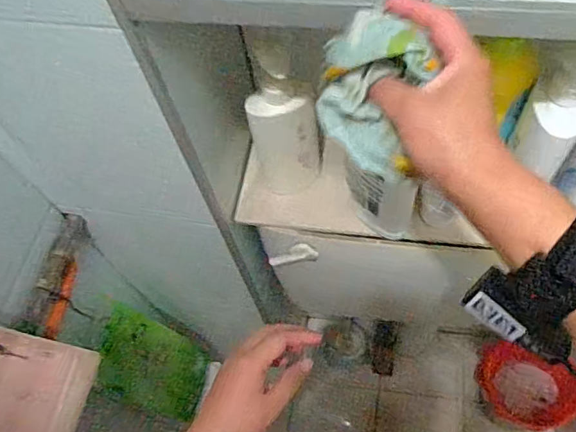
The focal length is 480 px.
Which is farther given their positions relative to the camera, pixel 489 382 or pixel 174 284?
pixel 489 382

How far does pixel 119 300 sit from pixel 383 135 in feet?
2.096

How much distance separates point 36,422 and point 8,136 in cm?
33.5

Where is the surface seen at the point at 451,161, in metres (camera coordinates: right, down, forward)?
(0.095, -0.031, 0.275)

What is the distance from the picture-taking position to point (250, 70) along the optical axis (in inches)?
21.74

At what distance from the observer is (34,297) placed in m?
0.693

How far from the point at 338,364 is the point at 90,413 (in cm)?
77.5

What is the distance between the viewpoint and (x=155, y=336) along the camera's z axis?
0.902 m

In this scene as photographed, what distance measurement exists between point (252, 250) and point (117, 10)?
480 millimetres

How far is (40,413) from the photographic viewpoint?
559 mm

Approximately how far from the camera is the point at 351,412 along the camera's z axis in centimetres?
139.6

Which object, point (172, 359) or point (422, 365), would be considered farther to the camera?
point (422, 365)

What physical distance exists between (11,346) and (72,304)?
128 millimetres

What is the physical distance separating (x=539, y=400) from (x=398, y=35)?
129.9 centimetres

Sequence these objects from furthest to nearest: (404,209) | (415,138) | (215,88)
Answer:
(404,209), (215,88), (415,138)

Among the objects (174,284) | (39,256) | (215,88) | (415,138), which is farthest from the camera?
(174,284)

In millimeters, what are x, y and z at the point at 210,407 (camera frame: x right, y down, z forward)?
(-63, 159, 393)

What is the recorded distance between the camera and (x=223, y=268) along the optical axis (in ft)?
3.228

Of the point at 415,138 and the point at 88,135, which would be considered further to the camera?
the point at 88,135

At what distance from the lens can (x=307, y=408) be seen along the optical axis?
1387 mm

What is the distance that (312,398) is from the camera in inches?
54.83

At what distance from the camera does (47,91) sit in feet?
2.120

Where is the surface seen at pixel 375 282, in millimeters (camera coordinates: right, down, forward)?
(260, 198, 1392)
